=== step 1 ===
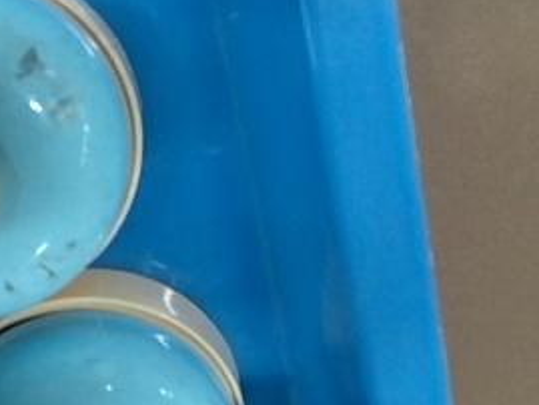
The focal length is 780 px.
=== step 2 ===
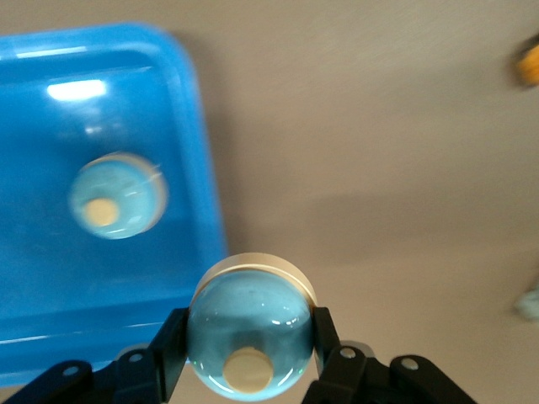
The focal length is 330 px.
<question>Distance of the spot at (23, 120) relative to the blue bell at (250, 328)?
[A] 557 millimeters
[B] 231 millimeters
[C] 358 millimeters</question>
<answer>B</answer>
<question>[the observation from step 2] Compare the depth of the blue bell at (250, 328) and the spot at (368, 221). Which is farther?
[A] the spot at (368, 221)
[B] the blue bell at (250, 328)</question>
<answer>A</answer>
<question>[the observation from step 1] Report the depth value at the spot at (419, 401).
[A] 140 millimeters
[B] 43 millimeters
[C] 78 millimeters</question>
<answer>A</answer>
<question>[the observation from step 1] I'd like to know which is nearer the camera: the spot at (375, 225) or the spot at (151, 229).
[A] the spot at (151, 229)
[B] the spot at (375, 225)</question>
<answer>B</answer>
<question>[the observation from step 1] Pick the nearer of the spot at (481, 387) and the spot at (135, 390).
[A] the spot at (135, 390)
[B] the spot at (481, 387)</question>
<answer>A</answer>
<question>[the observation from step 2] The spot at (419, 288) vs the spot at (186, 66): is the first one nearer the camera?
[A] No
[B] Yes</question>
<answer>A</answer>
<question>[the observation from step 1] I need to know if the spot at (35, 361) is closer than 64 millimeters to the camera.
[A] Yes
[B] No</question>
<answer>B</answer>
